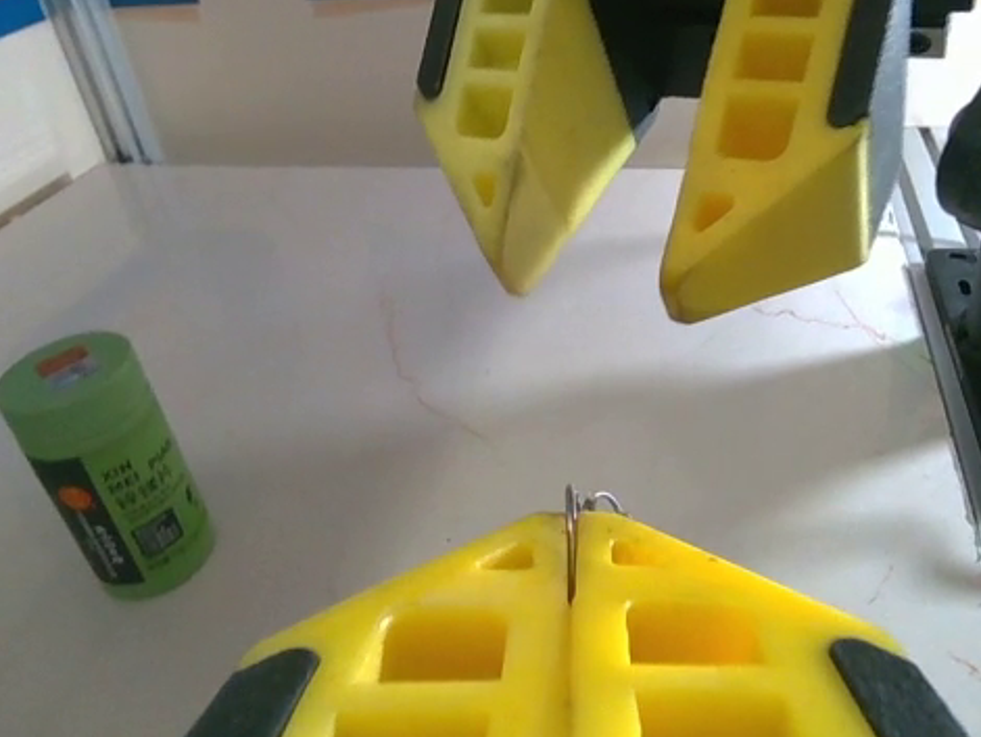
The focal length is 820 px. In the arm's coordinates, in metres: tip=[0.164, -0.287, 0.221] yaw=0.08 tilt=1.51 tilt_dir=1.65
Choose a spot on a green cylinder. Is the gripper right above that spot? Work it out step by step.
Green cylinder: at (80, 406)
Where the gripper would land: below the image
Gap right in the image ≈ -0.192 m
Gap up in the image ≈ 0.170 m
Image right, in the arm's axes = (cos(yaw), sin(yaw)) = (cos(0.08), sin(0.08)) = (0.997, 0.080)
Image up, in the arm's axes = (-sin(yaw), cos(yaw)) = (-0.080, 0.997)
Move = gap right × image right + gap up × image up = -0.192 × (0.997, 0.080) + 0.170 × (-0.080, 0.997) = (-0.205, 0.154) m
New position = tip + move = (0.164, -0.287) + (-0.205, 0.154) = (-0.041, -0.133) m
Length of the move = √((-0.205)² + 0.154²) = 0.256 m
Lined up (within 0.02 m)? 0.256 ≥ 0.02, so no
